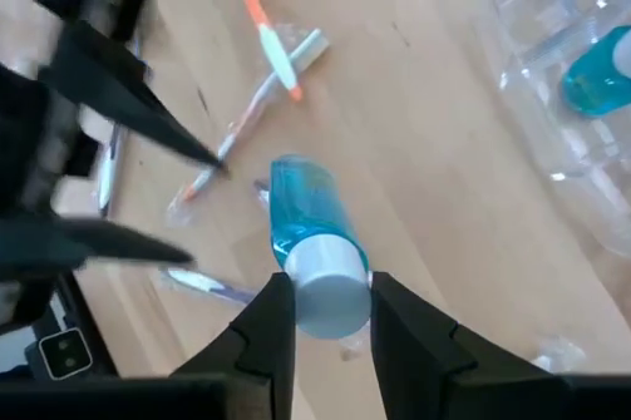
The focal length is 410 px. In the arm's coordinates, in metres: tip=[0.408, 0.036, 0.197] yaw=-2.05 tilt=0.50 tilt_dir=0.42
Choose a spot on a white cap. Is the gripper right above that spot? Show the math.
White cap: at (325, 268)
Where the gripper would land: (336, 292)
Error right in the picture: about 0.001 m
Error up in the picture: about 0.009 m
Picture right, in the arm's axes = (cos(yaw), sin(yaw)) = (cos(-2.05), sin(-2.05)) = (-0.461, -0.887)
Picture up, in the arm's axes = (-sin(yaw), cos(yaw)) = (0.887, -0.461)
Move = error right * picture right + error up * picture up = 0.001 * (-0.461, -0.887) + 0.009 * (0.887, -0.461) = (0.008, -0.005) m
New position = tip + move = (0.408, 0.036) + (0.008, -0.005) = (0.416, 0.031) m
Distance to move = sqrt(0.008^2 + (-0.005)^2) = 0.009 m
Lined up (within 0.02 m)? 0.009 < 0.02, so yes
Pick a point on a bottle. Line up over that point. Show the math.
Bottle: at (620, 70)
Where the gripper would land: (336, 292)
Error right in the picture: about 0.096 m
Error up in the picture: about 0.086 m
Picture right, in the arm's axes = (cos(yaw), sin(yaw)) = (cos(-2.05), sin(-2.05)) = (-0.461, -0.887)
Picture up, in the arm's axes = (-sin(yaw), cos(yaw)) = (0.887, -0.461)
Move = error right * picture right + error up * picture up = 0.096 * (-0.461, -0.887) + 0.086 * (0.887, -0.461) = (0.032, -0.125) m
New position = tip + move = (0.408, 0.036) + (0.032, -0.125) = (0.440, -0.089) m
Distance to move = sqrt(0.032^2 + (-0.125)^2) = 0.129 m
Lined up to begin with (within 0.02 m)? 0.129 >= 0.02, so no
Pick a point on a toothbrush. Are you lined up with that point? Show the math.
Toothbrush: at (275, 50)
Where the gripper would land: (336, 292)
Error right in the picture: about -0.105 m
Error up in the picture: about 0.138 m
Picture right, in the arm's axes = (cos(yaw), sin(yaw)) = (cos(-2.05), sin(-2.05)) = (-0.461, -0.887)
Picture up, in the arm's axes = (-sin(yaw), cos(yaw)) = (0.887, -0.461)
Move = error right * picture right + error up * picture up = -0.105 * (-0.461, -0.887) + 0.138 * (0.887, -0.461) = (0.171, 0.030) m
New position = tip + move = (0.408, 0.036) + (0.171, 0.030) = (0.579, 0.066) m
Distance to move = sqrt(0.171^2 + 0.030^2) = 0.174 m
Lined up (within 0.02 m)? 0.174 >= 0.02, so no
